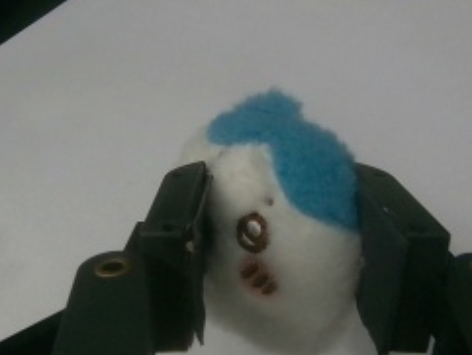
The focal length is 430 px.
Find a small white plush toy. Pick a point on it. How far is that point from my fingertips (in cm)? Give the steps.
Where the fingertips would meet: pixel (266, 201), depth: about 11.2 cm
Small white plush toy: pixel (283, 253), depth: about 9.1 cm
Forward = object depth - fingertip depth = 9.1 - 11.2 = -2.1 cm
Right of the fingertips: about 0.2 cm
Down from the fingertips: about 1.0 cm
Straight-line distance = sqrt(forward^2 + right^2 + down^2) = sqrt((-2.1)^2 + 0.2^2 + 1.0^2) = 2.3 cm
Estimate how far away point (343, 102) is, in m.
0.26
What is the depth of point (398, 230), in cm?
7.4
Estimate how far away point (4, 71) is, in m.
0.38
